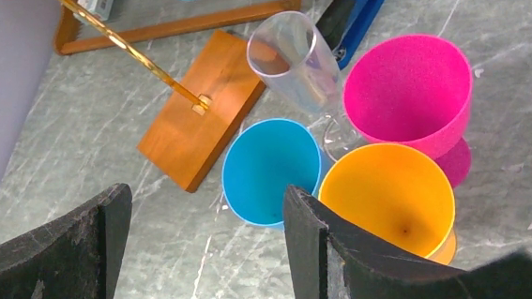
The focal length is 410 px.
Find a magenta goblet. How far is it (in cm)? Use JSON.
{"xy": [408, 90], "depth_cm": 33.3}
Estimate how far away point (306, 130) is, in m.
0.306
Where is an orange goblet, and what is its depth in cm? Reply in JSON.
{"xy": [387, 192], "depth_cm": 31.7}
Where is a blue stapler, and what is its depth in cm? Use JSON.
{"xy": [357, 0], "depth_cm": 45.3}
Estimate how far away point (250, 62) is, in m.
0.297
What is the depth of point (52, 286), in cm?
8.3
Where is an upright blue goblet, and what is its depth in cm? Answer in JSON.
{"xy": [272, 171], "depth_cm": 36.9}
